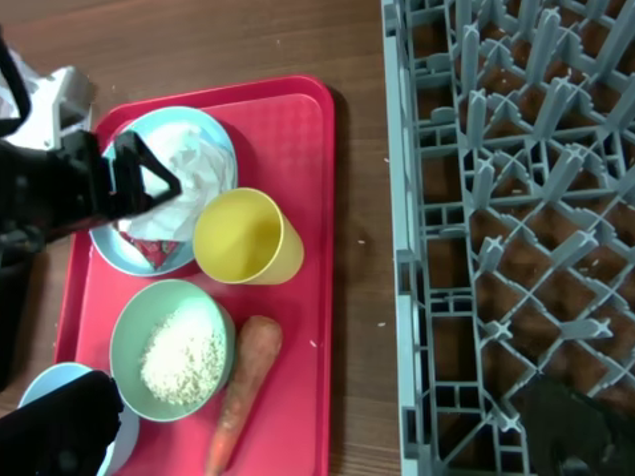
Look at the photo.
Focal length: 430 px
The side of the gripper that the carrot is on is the left.
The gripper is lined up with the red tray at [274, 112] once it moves 49 mm left and 2 mm up.
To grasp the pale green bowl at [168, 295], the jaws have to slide left.
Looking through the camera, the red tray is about 447 mm away.
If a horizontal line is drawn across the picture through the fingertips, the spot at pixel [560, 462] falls below it.
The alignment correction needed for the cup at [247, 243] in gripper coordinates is 66 mm left and 98 mm down.
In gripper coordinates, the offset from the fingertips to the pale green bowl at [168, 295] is 140 mm left, 144 mm down and 265 mm forward.
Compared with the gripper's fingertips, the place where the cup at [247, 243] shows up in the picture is higher.
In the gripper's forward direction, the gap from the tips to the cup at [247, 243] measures 280 mm.
